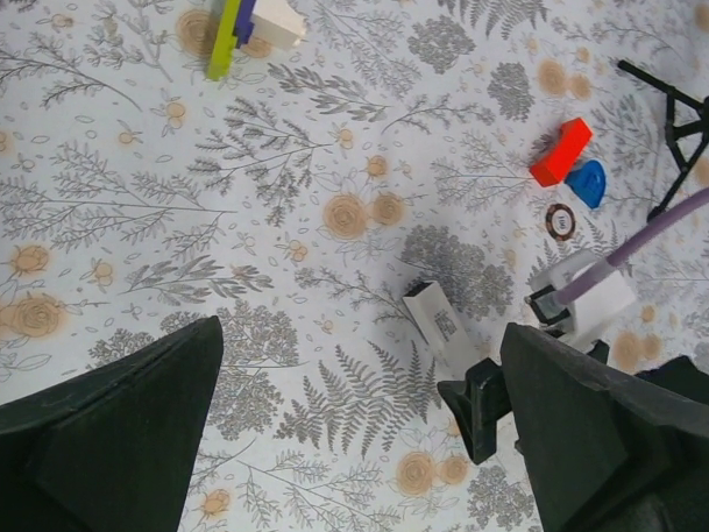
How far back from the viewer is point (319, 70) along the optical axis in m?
0.430

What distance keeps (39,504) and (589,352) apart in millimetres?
340

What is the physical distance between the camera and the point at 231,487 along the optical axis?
0.386 m

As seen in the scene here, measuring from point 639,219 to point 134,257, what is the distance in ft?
1.760

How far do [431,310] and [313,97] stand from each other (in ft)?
0.688

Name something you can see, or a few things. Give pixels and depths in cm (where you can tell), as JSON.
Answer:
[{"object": "remote control", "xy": [440, 326], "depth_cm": 44.6}, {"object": "small ring", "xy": [561, 220]}]

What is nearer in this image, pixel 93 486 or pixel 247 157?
pixel 93 486

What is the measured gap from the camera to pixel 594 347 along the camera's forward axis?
34.0 centimetres

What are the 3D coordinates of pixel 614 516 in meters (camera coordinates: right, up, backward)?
(0.044, -0.043, -0.083)

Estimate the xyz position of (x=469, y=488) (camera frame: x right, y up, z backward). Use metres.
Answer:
(0.110, -0.211, -0.467)

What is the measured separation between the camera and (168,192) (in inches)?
14.94

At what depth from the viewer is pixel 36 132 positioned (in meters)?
0.349

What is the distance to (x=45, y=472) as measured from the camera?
0.229 ft

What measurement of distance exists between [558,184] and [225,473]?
16.75 inches

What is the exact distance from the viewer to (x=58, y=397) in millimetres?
88

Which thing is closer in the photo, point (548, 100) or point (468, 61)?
point (468, 61)

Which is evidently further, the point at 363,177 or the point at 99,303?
the point at 363,177

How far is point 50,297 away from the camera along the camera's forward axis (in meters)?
0.347
